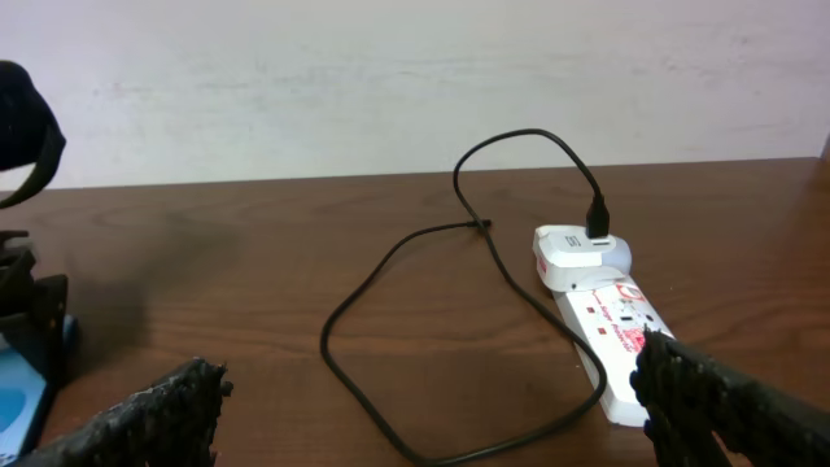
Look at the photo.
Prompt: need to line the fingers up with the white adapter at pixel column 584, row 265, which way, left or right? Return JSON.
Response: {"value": "right"}

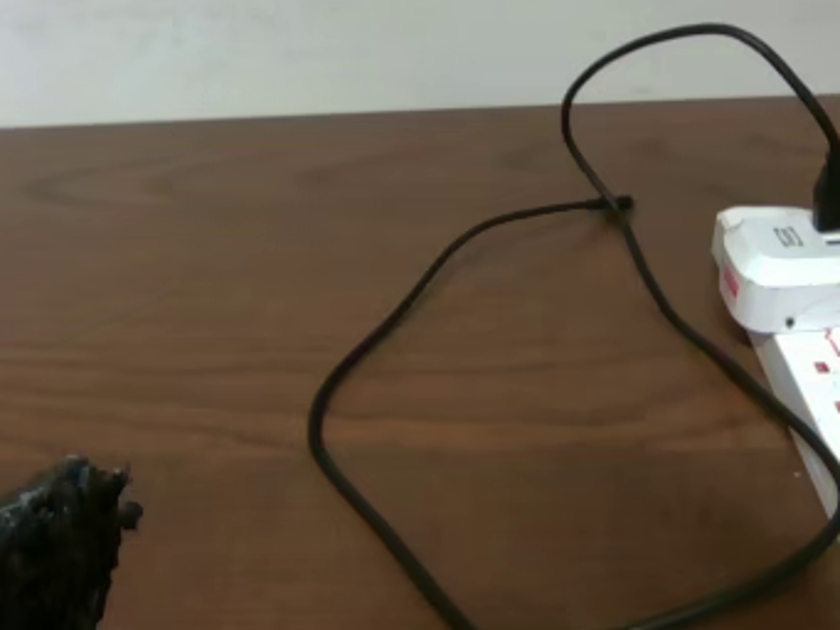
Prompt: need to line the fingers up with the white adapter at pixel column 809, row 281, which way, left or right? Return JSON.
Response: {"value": "right"}

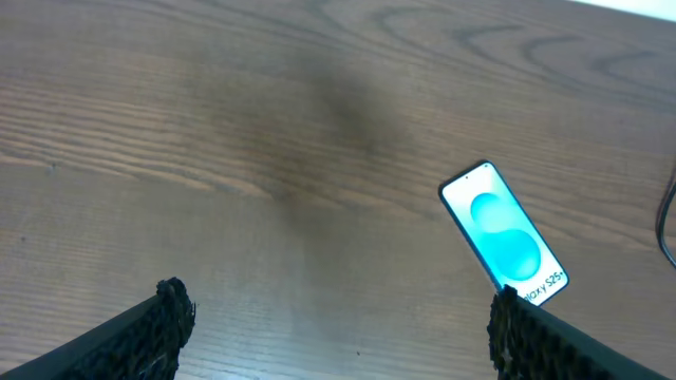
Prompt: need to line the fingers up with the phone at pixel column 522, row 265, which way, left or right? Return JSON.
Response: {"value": "right"}

